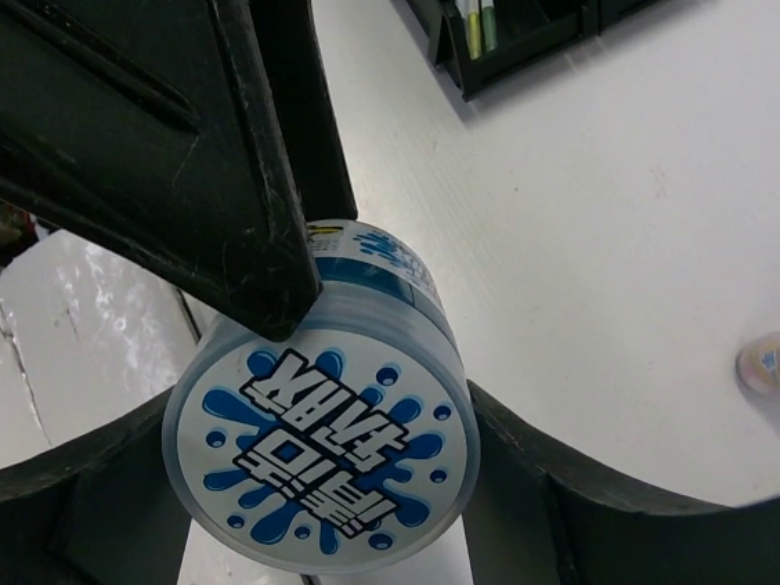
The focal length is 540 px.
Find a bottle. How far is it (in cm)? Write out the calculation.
Pixel: (757, 364)
Edges: (757, 339), (757, 392)
Size in pixels = 392 − 339 = 53 px
Real size ≈ 3.8 cm
Distance = focal length × real size / size in pixels = 540 × 3.8 / 53 = 38.7 cm
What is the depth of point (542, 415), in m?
0.418
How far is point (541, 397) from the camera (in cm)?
42.0
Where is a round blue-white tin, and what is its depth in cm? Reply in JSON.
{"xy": [320, 448], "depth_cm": 10.5}
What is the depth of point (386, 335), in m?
0.096
